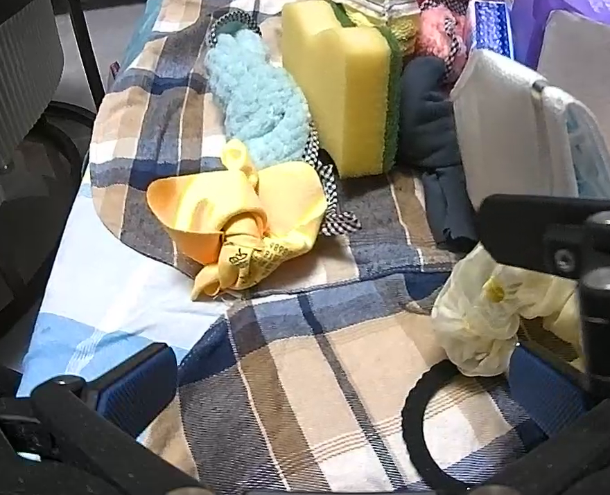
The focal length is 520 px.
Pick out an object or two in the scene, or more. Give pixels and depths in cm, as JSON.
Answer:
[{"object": "gloves", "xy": [486, 318], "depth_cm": 15.9}, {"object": "plaid-covered table", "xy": [319, 401], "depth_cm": 18.9}, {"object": "small blue pack", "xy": [493, 28], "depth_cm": 26.2}, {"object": "purple tissue pack", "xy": [586, 8], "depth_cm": 21.8}, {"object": "yellow-green sponge", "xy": [340, 90], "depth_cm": 23.1}, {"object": "knotted yellow cloth", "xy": [243, 214], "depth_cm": 21.4}]

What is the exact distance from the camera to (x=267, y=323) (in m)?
0.213

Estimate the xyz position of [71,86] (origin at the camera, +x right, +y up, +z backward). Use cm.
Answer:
(-56.8, 37.8, -110.6)

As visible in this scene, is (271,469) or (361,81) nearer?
(271,469)

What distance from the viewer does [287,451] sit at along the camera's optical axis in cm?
17.5

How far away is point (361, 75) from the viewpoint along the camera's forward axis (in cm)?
22.3

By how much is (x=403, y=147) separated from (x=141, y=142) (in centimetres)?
15.5

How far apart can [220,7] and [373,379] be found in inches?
14.99

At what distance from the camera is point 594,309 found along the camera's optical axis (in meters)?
0.070

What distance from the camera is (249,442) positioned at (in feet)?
0.585

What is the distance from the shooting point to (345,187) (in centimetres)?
26.5

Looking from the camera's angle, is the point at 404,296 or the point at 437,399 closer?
the point at 437,399

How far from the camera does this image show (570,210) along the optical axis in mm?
107

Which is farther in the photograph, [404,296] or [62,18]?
[62,18]

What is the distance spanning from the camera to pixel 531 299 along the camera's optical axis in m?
0.157

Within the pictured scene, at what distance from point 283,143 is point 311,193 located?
3.4 cm

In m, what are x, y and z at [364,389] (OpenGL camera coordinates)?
(0.022, -0.054, -0.191)

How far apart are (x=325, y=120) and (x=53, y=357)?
17.2cm
